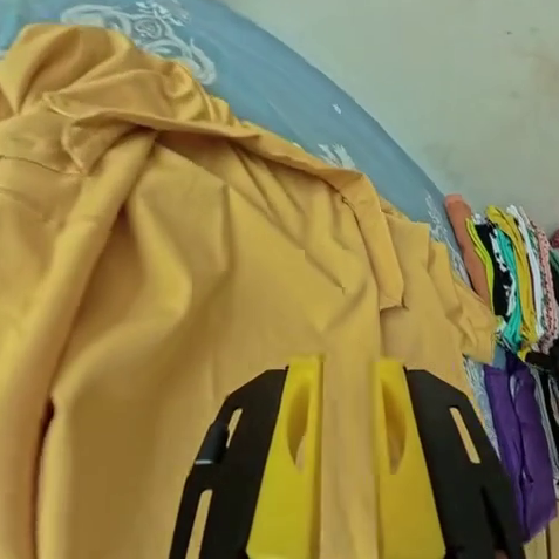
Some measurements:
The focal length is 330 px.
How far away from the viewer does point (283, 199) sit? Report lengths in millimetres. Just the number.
375
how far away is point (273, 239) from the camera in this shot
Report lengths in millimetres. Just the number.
318
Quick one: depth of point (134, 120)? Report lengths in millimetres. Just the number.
259
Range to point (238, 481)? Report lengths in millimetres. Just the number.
70
